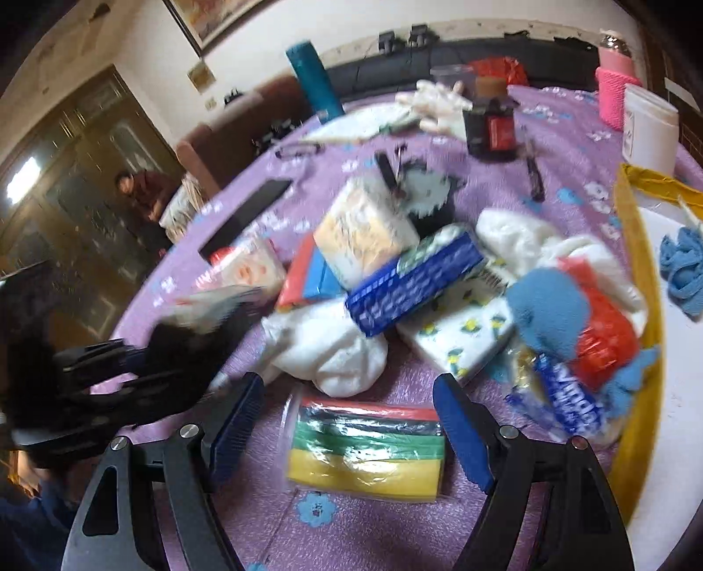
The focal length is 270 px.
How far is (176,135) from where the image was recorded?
222.0 cm

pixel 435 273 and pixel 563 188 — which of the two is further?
pixel 563 188

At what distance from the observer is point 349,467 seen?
113 mm

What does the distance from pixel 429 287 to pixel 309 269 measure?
0.10m

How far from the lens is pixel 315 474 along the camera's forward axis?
11.6cm

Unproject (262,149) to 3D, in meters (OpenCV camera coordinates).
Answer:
(-0.473, -0.866, 1.293)

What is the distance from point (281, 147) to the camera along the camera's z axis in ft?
1.66

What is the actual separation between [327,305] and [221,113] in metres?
1.55

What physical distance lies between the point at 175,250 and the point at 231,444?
1.504ft

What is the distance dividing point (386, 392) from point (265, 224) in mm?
256

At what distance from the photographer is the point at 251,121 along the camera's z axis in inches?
48.38

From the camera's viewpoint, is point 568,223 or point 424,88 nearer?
point 568,223

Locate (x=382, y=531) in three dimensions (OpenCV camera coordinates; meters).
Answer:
(0.018, 0.117, 0.101)

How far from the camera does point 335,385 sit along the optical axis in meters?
0.14

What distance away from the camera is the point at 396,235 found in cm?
12.9

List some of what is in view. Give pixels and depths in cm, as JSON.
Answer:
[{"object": "striped sponge pack", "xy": [365, 448], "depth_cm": 11.6}]

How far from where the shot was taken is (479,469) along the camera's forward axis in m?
0.06

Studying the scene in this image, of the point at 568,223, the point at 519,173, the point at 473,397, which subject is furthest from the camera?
the point at 519,173
